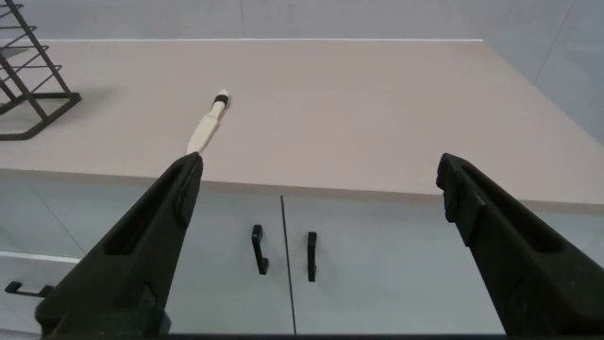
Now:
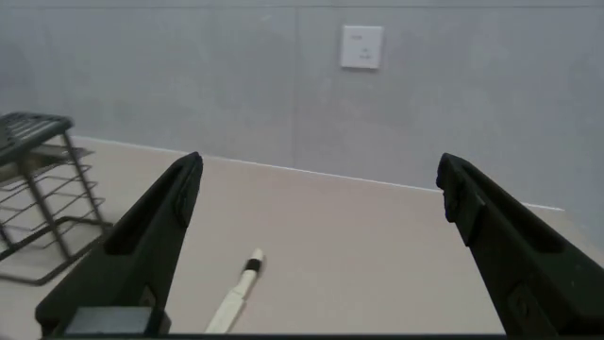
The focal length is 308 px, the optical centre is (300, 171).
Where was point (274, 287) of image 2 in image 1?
[242, 109]
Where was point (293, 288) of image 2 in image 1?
[260, 107]
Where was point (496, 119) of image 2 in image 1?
out of view
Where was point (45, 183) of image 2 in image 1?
out of view
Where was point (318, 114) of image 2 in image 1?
out of view
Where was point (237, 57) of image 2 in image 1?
out of view
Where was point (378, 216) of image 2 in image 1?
[324, 60]
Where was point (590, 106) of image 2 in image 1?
out of view
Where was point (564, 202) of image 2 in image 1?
[476, 39]
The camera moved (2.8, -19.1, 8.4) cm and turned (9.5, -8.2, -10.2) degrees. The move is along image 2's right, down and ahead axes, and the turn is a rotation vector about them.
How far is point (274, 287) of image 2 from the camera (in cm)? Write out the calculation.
Same point in image 1: (242, 109)
Lens distortion: small
Without the rotation = (242, 109) rotated by (-9.5, 8.2, 10.2) degrees = (294, 156)
Shift in y = 156 − 287 = -131 px
Pixels from centre = 156 − 171 = -15 px
Depth = (focal length × move down − pixels from centre × move ahead) / shift = (308 × (-19.1) − (-15) × 8.4) / (-131) = (-5882.8 − (-126)) / (-131) = -5756.8 / (-131) = 43.9 cm
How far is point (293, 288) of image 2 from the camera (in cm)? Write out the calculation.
Same point in image 1: (260, 107)
Lens distortion: small
Without the rotation = (260, 107) rotated by (-9.5, 8.2, 10.2) degrees = (312, 157)
Shift in y = 157 − 288 = -131 px
Pixels from centre = 157 − 171 = -14 px
Depth = (focal length × move down − pixels from centre × move ahead) / shift = (308 × (-19.1) − (-14) × 8.4) / (-131) = (-5882.8 − (-117.6)) / (-131) = -5765.2 / (-131) = 44.0 cm
